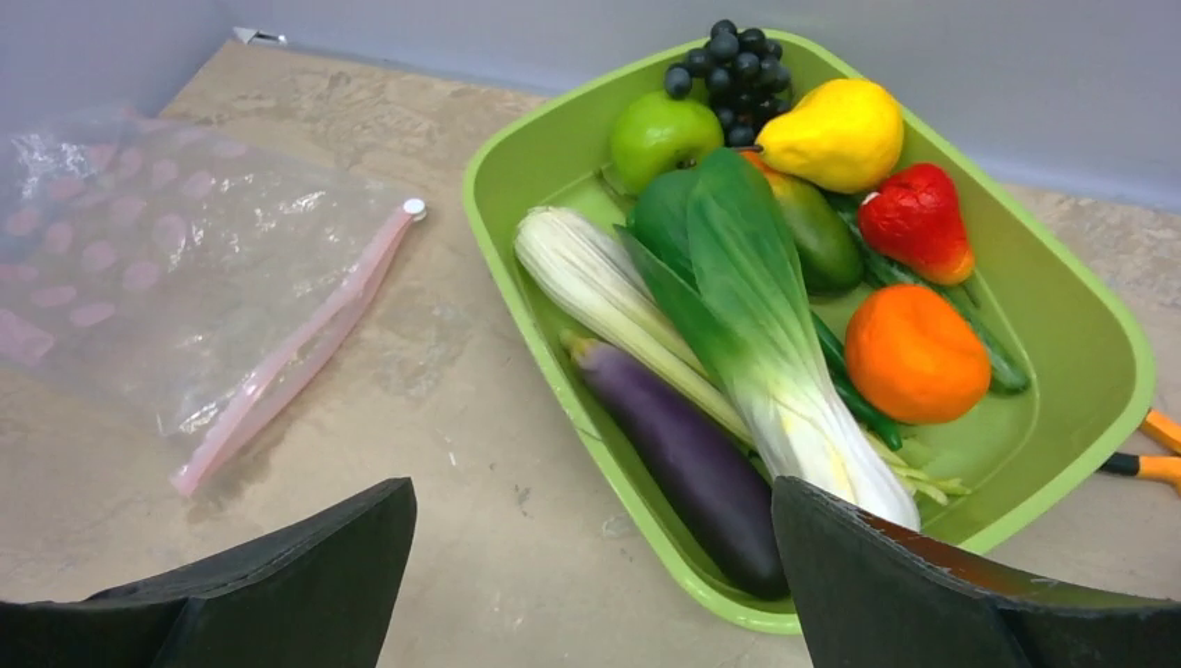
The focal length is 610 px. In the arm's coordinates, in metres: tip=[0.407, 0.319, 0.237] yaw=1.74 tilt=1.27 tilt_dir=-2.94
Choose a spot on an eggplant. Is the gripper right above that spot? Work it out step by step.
Eggplant: at (710, 483)
Spot straight below the gripper: (633, 608)
Gap right in the image ≈ 0.046 m
Gap up in the image ≈ 0.054 m
Image right, in the arm's axes = (cos(yaw), sin(yaw)) = (cos(1.74), sin(1.74)) = (-0.168, 0.986)
Image up, in the arm's axes = (-sin(yaw), cos(yaw)) = (-0.986, -0.168)
Move = gap right * image right + gap up * image up = 0.046 * (-0.168, 0.986) + 0.054 * (-0.986, -0.168) = (-0.061, 0.036) m
Target = tip + move = (0.407, 0.319) + (-0.061, 0.036) = (0.346, 0.355) m
Length of the move = sqrt((-0.061)^2 + 0.036^2) = 0.071 m
Lined up (within 0.02 m)? 0.071 >= 0.02, so no
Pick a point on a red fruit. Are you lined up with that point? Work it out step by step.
Red fruit: at (908, 215)
Spot straight below the gripper: (633, 608)
Gap right in the image ≈ 0.171 m
Gap up in the image ≈ 0.194 m
Image right, in the arm's axes = (cos(yaw), sin(yaw)) = (cos(1.74), sin(1.74)) = (-0.168, 0.986)
Image up, in the arm's axes = (-sin(yaw), cos(yaw)) = (-0.986, -0.168)
Move = gap right * image right + gap up * image up = 0.171 * (-0.168, 0.986) + 0.194 * (-0.986, -0.168) = (-0.220, 0.136) m
Target = tip + move = (0.407, 0.319) + (-0.220, 0.136) = (0.187, 0.455) m
Length of the move = sqrt((-0.220)^2 + 0.136^2) = 0.259 m
Lined up (within 0.02 m)? 0.259 >= 0.02, so no
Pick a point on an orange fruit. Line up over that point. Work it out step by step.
Orange fruit: at (917, 355)
Spot straight below the gripper: (633, 608)
Gap right in the image ≈ 0.156 m
Gap up in the image ≈ 0.107 m
Image right, in the arm's axes = (cos(yaw), sin(yaw)) = (cos(1.74), sin(1.74)) = (-0.168, 0.986)
Image up, in the arm's axes = (-sin(yaw), cos(yaw)) = (-0.986, -0.168)
Move = gap right * image right + gap up * image up = 0.156 * (-0.168, 0.986) + 0.107 * (-0.986, -0.168) = (-0.132, 0.136) m
Target = tip + move = (0.407, 0.319) + (-0.132, 0.136) = (0.275, 0.455) m
Length of the move = sqrt((-0.132)^2 + 0.136^2) = 0.190 m
Lined up before moving (within 0.02 m)? 0.190 >= 0.02, so no
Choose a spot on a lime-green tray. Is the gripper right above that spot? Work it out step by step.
Lime-green tray: at (1031, 441)
Spot straight below the gripper: (633, 608)
Gap right in the image ≈ 0.231 m
Gap up in the image ≈ 0.078 m
Image right, in the arm's axes = (cos(yaw), sin(yaw)) = (cos(1.74), sin(1.74)) = (-0.168, 0.986)
Image up, in the arm's axes = (-sin(yaw), cos(yaw)) = (-0.986, -0.168)
Move = gap right * image right + gap up * image up = 0.231 * (-0.168, 0.986) + 0.078 * (-0.986, -0.168) = (-0.116, 0.215) m
Target = tip + move = (0.407, 0.319) + (-0.116, 0.215) = (0.291, 0.534) m
Length of the move = sqrt((-0.116)^2 + 0.215^2) = 0.244 m
Lined up (within 0.02 m)? 0.244 >= 0.02, so no
